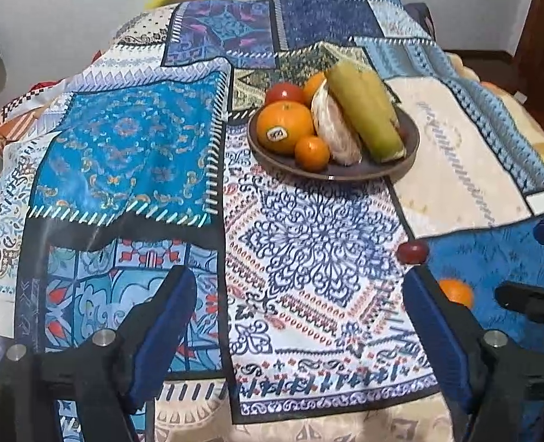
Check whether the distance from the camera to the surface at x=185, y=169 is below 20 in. yes
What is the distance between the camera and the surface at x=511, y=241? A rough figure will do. 11 in
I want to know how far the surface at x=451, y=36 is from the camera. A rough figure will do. 60 in
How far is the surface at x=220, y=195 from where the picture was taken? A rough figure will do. 12 in
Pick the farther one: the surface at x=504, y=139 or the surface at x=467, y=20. the surface at x=467, y=20
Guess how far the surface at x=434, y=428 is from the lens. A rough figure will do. 7 in
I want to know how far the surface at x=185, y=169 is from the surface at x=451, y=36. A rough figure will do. 76 in
